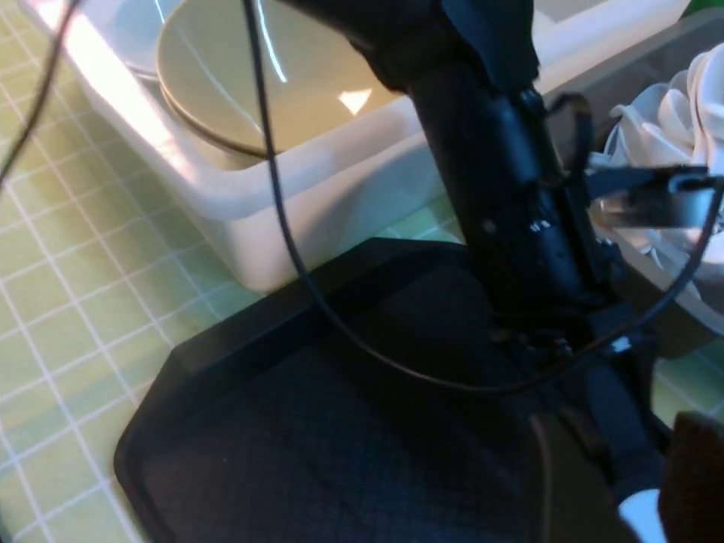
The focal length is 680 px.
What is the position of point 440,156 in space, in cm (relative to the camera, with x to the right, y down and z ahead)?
(3.6, -5.3, 31.5)

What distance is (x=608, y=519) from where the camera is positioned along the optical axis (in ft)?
0.28

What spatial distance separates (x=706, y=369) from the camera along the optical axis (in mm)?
465

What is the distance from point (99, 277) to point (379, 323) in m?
0.20

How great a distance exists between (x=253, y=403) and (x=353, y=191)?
15.0 centimetres

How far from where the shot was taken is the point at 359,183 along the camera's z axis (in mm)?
437

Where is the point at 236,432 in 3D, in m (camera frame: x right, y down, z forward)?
(-0.078, 0.100, 0.422)

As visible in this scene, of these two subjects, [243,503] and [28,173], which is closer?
[243,503]

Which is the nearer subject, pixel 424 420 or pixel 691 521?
pixel 691 521

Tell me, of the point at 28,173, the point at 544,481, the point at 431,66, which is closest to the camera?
the point at 544,481

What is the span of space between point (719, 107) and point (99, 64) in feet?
1.28

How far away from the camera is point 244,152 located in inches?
17.91

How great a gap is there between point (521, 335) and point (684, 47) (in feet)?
1.06

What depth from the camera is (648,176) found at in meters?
0.33

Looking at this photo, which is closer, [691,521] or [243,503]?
[691,521]

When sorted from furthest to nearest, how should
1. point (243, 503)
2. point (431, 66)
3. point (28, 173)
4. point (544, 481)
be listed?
point (28, 173)
point (243, 503)
point (431, 66)
point (544, 481)

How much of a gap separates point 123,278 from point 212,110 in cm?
13.6

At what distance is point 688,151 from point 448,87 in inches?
9.14

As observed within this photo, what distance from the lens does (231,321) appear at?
441 millimetres

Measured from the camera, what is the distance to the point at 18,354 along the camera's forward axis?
0.45 meters

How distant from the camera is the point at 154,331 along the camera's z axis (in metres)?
0.46

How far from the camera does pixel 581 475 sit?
9.6 centimetres

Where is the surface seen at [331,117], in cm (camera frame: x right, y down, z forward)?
(-2.4, -12.3, 54.7)
